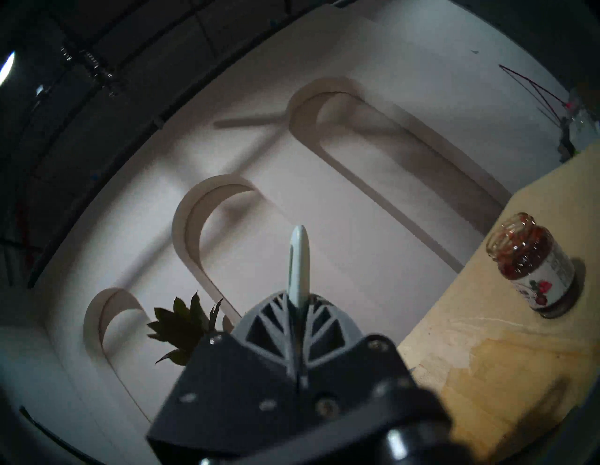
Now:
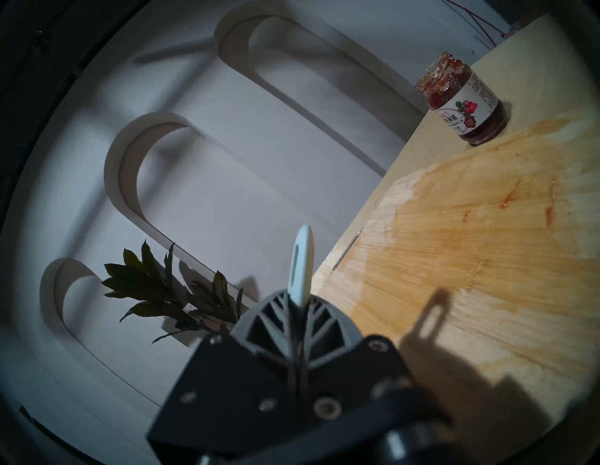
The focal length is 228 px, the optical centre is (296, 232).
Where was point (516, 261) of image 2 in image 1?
out of view
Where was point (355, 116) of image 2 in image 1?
[416, 193]
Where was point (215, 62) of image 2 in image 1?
[285, 135]
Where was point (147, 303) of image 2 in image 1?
[184, 351]
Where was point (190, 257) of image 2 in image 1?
[236, 314]
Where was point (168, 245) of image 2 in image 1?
[218, 299]
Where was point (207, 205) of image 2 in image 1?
[260, 265]
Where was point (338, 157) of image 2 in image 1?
[395, 235]
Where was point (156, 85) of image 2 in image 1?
[231, 151]
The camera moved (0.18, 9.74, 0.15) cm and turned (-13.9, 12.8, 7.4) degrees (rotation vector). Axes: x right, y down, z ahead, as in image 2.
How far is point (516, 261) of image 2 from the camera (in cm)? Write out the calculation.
Match in image 1: out of view, so can't triangulate
Depth ≈ 9.3 cm
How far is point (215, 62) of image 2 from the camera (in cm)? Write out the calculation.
Match in image 1: (285, 135)
Lens distortion: too large to triangulate
Depth ≈ 150.2 cm
